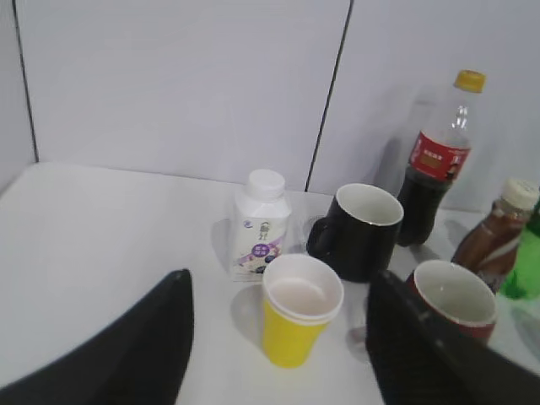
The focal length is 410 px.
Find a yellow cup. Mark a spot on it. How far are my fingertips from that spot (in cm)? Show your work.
Where the fingertips would meet: at (277, 297), depth ~ 12.0 cm
Yellow cup: at (299, 317), depth ~ 33.5 cm
Forward = object depth - fingertip depth = 33.5 - 12.0 = 21.5 cm
Right of the fingertips ~ 2.2 cm
Down from the fingertips ~ 7.3 cm
Straight-line distance = sqrt(forward**2 + right**2 + down**2) = sqrt(21.5**2 + 2.2**2 + 7.3**2) = 22.8 cm
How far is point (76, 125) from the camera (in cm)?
58.0
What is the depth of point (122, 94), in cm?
55.8
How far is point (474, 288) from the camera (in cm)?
40.6
